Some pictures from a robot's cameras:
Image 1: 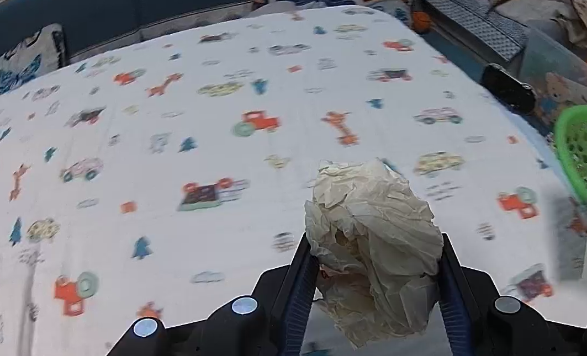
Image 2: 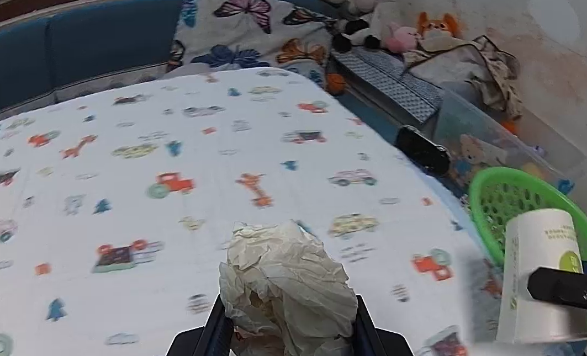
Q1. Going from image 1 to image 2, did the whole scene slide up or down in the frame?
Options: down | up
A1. down

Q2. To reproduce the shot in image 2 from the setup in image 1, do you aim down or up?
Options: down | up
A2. up

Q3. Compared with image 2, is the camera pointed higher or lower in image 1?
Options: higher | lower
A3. lower

